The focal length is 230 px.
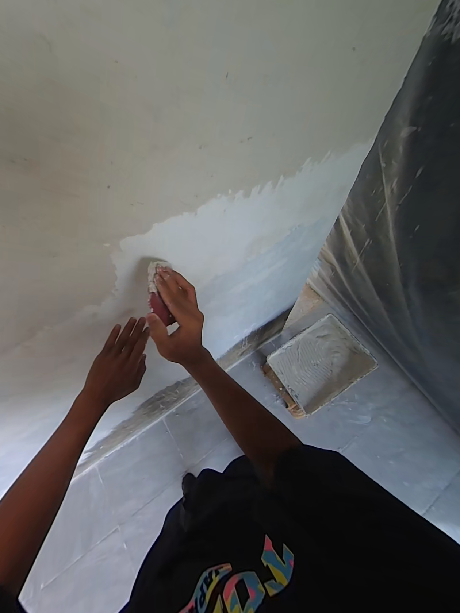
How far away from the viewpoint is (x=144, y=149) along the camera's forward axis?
0.837 ft

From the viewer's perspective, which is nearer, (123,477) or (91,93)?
(91,93)

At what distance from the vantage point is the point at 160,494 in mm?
1160

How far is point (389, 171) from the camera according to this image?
0.631m

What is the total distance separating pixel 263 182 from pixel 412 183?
471 mm

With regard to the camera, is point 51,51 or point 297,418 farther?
point 297,418

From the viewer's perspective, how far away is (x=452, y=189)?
0.519 metres

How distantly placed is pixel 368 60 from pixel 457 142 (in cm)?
30.9

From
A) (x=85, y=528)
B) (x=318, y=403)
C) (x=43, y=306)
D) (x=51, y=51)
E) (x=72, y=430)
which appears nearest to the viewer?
(x=51, y=51)

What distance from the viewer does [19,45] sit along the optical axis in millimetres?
161

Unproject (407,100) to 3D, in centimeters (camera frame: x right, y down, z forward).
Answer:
(37.5, -43.7, 48.8)

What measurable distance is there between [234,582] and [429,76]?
2.815ft

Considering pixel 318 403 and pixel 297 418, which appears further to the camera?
pixel 297 418

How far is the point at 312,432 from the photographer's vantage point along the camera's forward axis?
1253mm

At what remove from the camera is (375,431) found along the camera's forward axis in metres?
1.244

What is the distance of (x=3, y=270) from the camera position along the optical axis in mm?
262

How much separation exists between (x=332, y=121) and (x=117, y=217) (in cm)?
38.0

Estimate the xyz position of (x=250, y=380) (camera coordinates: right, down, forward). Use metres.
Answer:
(0.124, 0.453, 1.414)

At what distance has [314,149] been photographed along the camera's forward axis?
1.335 feet

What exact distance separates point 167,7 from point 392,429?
1.652 m

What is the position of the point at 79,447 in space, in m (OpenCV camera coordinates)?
(-0.246, 0.230, 0.375)

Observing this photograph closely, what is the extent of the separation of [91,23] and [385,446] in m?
1.680

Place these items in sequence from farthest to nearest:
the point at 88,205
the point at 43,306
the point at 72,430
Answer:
the point at 72,430
the point at 43,306
the point at 88,205
